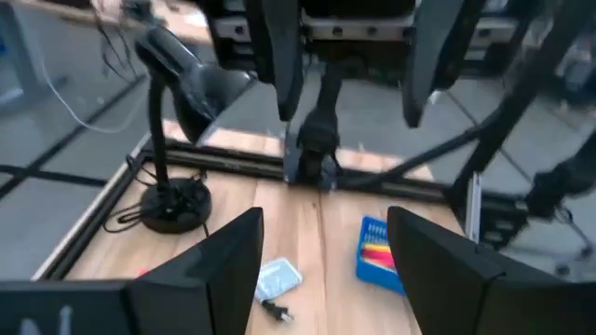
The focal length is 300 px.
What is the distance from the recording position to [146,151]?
2.155 feet

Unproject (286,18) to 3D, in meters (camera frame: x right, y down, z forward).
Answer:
(-0.007, -0.077, 0.152)

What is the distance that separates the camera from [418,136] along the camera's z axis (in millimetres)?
2956

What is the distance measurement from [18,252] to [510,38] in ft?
5.91

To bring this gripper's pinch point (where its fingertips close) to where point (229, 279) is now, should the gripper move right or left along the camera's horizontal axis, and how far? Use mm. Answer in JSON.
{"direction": "left", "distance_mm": 26}

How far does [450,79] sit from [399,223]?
0.11 meters

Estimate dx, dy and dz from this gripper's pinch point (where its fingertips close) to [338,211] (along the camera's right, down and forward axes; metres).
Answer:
(0.072, 0.070, 0.541)

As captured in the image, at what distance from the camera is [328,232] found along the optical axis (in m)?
0.60

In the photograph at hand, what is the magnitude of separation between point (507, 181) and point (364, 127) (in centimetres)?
131.3

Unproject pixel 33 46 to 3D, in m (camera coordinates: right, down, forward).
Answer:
(-1.860, -0.858, 2.078)

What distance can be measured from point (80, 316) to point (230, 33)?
17.7 cm

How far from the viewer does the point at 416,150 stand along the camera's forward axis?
2.72m

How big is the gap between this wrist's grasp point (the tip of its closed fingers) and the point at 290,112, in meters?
0.05

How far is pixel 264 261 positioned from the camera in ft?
1.69

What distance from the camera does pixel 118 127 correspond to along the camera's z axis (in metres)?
2.15

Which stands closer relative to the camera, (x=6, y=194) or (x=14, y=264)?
(x=14, y=264)

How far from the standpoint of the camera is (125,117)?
2.26 metres

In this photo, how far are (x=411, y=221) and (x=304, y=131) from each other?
0.53 metres

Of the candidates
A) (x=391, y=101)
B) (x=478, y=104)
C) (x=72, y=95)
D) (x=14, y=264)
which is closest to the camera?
(x=14, y=264)

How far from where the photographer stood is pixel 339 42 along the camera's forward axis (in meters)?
0.18

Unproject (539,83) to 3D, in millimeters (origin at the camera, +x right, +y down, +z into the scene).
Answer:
(439, -160, 548)

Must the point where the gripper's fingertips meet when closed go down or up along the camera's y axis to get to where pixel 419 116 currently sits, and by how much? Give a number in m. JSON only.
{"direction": "up", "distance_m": 0.041}

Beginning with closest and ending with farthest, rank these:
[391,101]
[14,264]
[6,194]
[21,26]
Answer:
1. [14,264]
2. [6,194]
3. [21,26]
4. [391,101]

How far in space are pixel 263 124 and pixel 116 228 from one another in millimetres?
2137

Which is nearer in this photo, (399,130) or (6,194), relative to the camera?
(6,194)

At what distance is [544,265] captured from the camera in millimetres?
1861

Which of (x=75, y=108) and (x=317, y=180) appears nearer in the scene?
(x=317, y=180)
